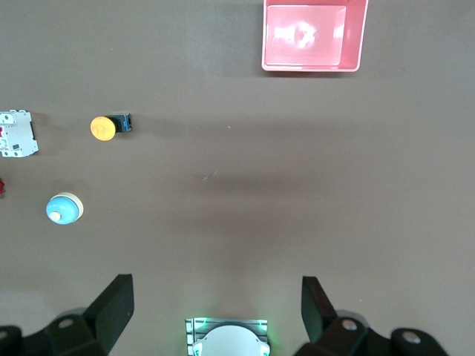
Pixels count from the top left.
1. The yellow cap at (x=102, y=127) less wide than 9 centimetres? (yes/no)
yes
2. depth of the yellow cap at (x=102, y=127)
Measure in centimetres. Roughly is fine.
around 46 centimetres
